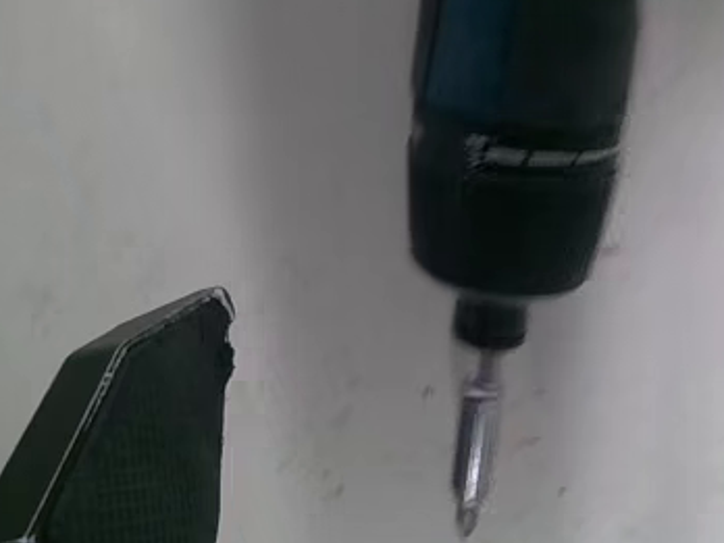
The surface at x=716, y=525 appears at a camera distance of 179 millimetres.
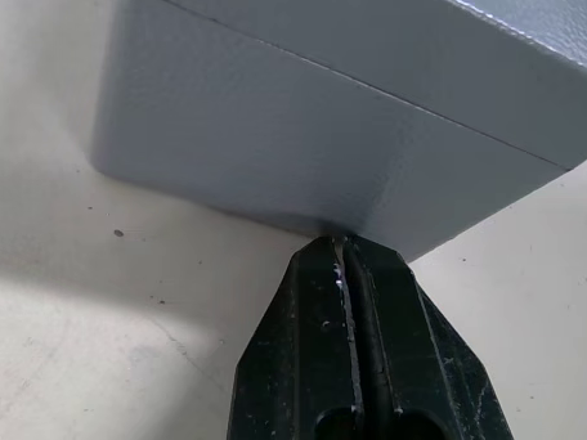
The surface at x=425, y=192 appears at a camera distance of 83 millimetres.
